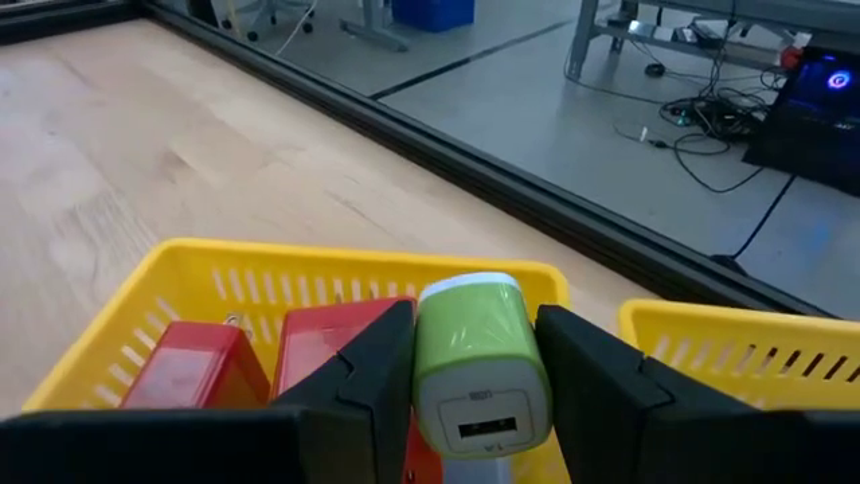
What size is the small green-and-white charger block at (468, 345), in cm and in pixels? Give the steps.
Real span: about 3.9 cm
Opposite edges: (452, 279), (496, 456)
Apparent span = sqrt((496 - 452)^2 + (456 - 279)^2) = 182 px
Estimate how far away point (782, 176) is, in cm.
178.7
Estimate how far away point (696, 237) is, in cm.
151.3
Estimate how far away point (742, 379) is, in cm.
14.8
